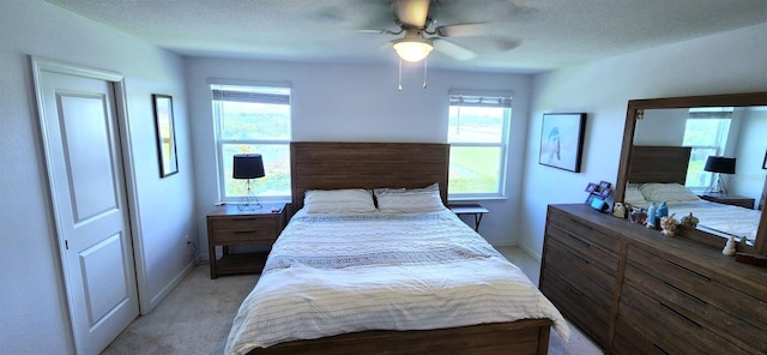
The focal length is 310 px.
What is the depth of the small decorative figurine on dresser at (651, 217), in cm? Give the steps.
Endpoints: (651, 202), (651, 228)
Real size ~ 19.3 cm
Size in pixels = 228 - 202 = 26 px
Distance from the camera = focal length * real size / size in pixels = 310 * 19.3 / 26 = 230.1 cm
